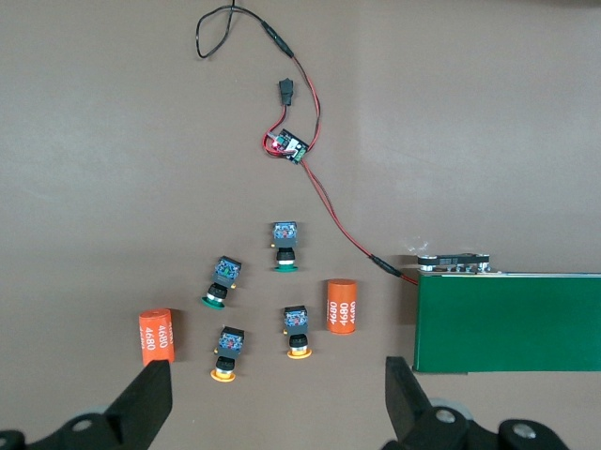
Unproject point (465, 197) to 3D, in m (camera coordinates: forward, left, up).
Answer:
(0.592, -0.264, 0.052)

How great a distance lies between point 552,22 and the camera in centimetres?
57.2

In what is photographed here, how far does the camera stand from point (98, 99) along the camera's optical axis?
550 mm

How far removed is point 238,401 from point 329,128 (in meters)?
0.47

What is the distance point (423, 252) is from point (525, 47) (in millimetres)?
364

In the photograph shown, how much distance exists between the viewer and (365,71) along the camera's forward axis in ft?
1.85

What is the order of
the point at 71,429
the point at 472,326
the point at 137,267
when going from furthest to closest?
the point at 137,267 > the point at 472,326 > the point at 71,429

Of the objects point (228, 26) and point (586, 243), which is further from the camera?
point (586, 243)

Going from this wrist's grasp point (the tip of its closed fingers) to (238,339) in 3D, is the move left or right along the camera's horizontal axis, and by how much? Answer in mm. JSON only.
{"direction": "left", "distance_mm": 92}

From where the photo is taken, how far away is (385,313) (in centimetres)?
60.6

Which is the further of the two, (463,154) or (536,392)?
(536,392)

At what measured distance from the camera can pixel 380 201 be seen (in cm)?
58.7

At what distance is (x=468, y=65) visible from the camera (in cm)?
57.2

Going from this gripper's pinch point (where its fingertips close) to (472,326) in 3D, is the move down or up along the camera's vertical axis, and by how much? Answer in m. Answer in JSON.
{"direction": "down", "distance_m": 0.084}

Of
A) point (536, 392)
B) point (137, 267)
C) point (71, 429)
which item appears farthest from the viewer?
point (536, 392)

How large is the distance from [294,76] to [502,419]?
2.227ft

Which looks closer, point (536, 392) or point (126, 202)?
point (126, 202)

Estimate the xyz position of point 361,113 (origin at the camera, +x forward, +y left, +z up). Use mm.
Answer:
(571, -91, 182)

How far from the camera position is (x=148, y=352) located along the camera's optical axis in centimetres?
54.6

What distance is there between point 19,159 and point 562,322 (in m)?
0.86

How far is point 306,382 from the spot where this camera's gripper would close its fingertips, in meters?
0.49

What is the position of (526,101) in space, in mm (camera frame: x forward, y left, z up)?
(582, -359, 206)

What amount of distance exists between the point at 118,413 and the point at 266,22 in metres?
0.57

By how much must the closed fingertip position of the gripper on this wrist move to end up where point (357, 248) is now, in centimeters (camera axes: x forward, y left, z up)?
(42.9, -9.8, 3.0)

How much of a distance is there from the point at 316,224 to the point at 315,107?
0.18 m

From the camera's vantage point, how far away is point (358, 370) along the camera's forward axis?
613 millimetres

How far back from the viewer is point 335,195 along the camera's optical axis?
22.95 inches
